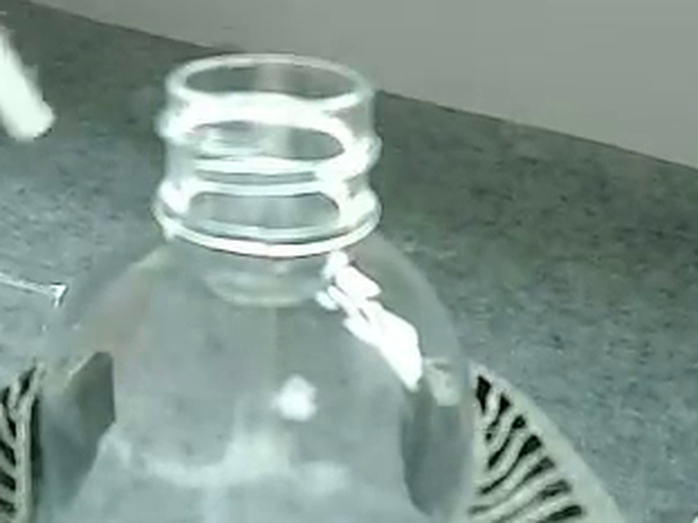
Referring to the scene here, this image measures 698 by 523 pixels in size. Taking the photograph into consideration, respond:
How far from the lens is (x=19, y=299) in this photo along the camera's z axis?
339mm

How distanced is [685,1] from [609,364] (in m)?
0.17

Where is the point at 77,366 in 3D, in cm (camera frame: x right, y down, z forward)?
(-2.8, 1.1, 10.3)

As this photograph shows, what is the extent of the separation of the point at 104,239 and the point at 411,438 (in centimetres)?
28.8

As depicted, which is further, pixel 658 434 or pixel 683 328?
pixel 683 328

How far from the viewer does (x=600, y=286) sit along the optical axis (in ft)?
1.25

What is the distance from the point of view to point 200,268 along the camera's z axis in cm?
9.9

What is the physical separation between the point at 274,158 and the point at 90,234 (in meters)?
0.29

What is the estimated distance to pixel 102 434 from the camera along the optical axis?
0.10m

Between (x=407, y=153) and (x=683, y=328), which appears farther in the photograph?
(x=407, y=153)

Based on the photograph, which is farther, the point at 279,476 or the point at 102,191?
the point at 102,191

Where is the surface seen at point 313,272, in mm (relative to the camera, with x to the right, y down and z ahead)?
(-4, 1, 100)

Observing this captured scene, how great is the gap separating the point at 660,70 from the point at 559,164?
5.8 centimetres

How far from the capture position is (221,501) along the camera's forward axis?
0.10 meters

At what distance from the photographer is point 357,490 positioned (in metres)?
0.10

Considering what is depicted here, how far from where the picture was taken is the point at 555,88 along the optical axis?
467mm

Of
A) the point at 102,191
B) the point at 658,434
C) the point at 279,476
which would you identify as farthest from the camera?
the point at 102,191

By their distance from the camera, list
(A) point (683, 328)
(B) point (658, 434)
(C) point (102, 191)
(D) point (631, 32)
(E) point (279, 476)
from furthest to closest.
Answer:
(D) point (631, 32)
(C) point (102, 191)
(A) point (683, 328)
(B) point (658, 434)
(E) point (279, 476)

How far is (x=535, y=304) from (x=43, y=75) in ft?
0.87

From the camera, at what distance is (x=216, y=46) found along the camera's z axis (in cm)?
52.1

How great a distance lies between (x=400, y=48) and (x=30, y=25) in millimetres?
204

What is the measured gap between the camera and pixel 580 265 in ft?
1.28

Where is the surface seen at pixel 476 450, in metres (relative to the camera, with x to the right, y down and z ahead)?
(0.013, 0.019, 0.109)
